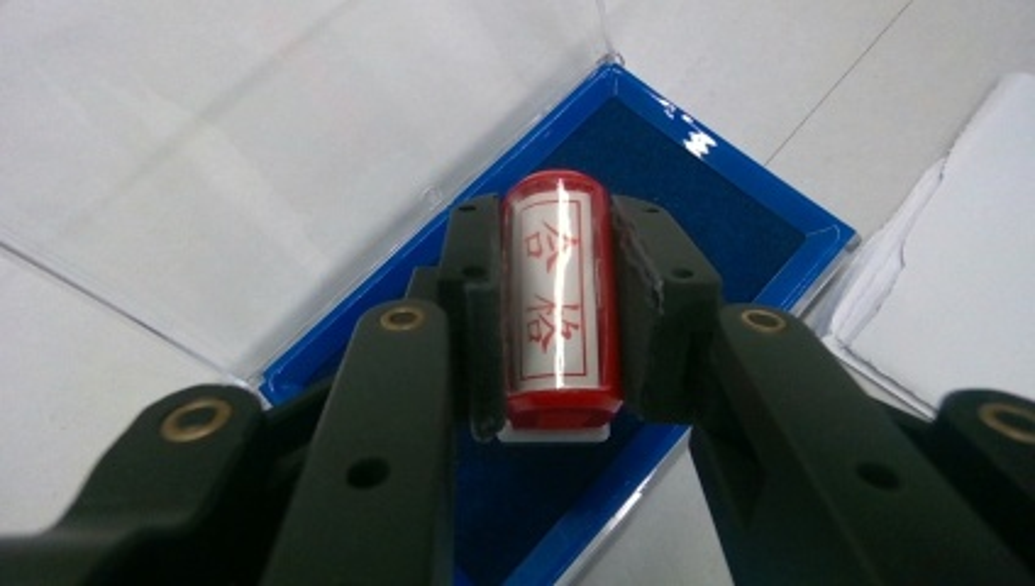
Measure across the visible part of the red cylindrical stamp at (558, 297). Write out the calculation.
Physical size ≈ 5.1 cm
Opposite edges: (551, 171), (566, 430)
Size in the image = √((566 - 551)² + (430 - 171)²) = 259 px
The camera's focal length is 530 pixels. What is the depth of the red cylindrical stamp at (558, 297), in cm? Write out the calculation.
Distance from the camera = focal length · physical size / size in the image = 530 · 5.1 / 259 = 10.4 cm
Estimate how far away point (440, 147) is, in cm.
16.9
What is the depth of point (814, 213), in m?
0.135
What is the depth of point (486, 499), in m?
0.120
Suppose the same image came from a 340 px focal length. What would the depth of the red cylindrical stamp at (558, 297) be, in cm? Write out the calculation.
Distance from the camera = focal length · physical size / size in the image = 340 · 5.1 / 259 = 6.7 cm
